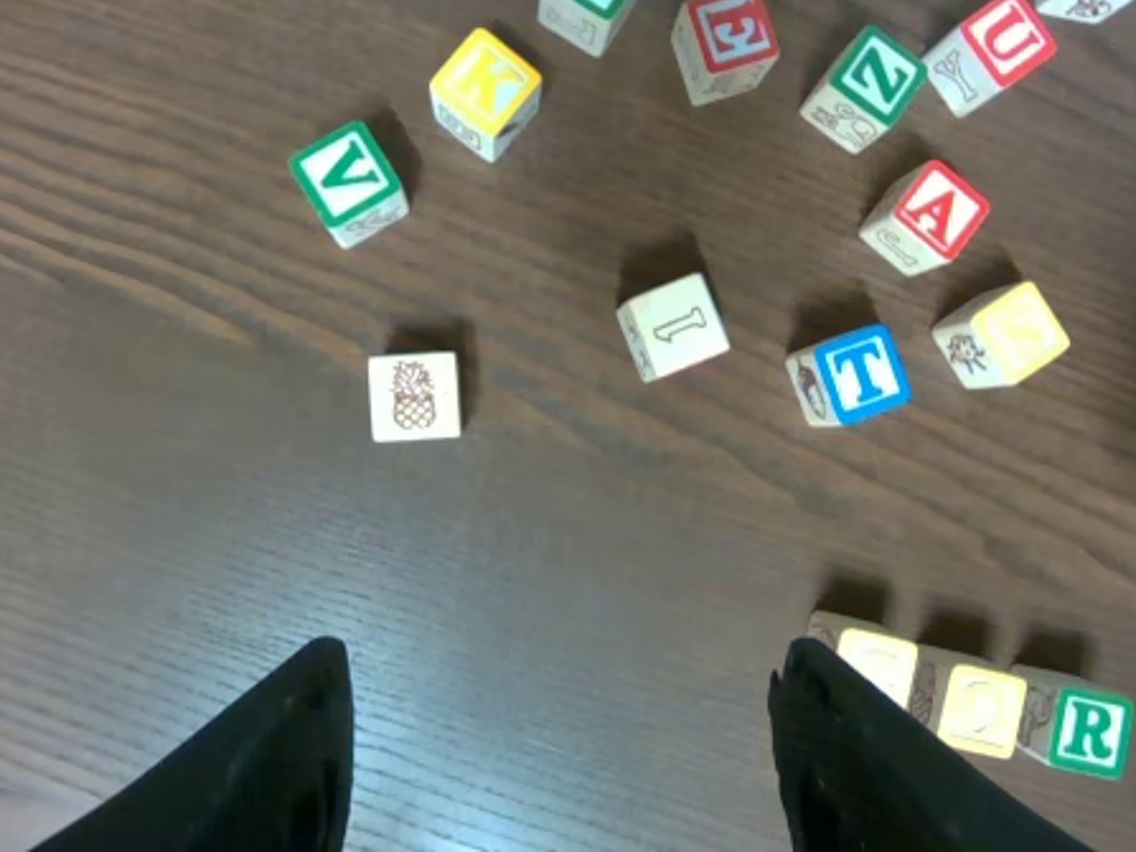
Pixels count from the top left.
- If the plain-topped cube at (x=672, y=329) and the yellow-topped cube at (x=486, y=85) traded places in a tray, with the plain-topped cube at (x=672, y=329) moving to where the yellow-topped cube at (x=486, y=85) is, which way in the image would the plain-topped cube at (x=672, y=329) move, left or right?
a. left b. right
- a
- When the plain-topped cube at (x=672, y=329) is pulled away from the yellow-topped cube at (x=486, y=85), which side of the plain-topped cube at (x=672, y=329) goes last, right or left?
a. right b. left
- b
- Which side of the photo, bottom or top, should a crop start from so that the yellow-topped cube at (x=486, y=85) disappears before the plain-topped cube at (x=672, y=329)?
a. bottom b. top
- b
